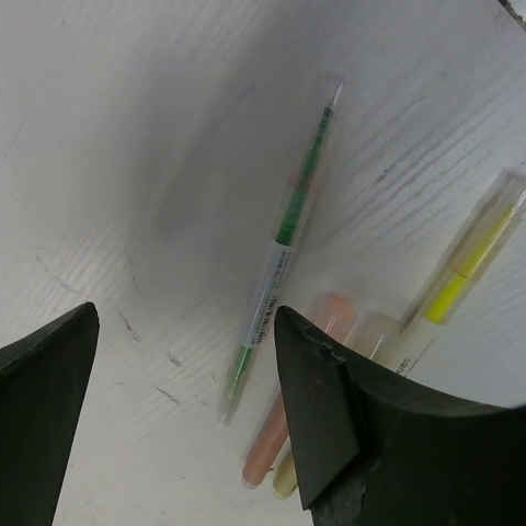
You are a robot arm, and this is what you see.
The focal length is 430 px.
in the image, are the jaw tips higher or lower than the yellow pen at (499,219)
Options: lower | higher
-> lower
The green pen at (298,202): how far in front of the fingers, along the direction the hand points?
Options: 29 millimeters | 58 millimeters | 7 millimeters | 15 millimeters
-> 29 millimeters
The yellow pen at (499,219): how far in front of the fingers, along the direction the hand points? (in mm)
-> 17 millimeters
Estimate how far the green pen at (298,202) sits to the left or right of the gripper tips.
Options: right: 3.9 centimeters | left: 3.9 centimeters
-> right: 3.9 centimeters
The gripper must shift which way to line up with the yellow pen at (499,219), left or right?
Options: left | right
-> right
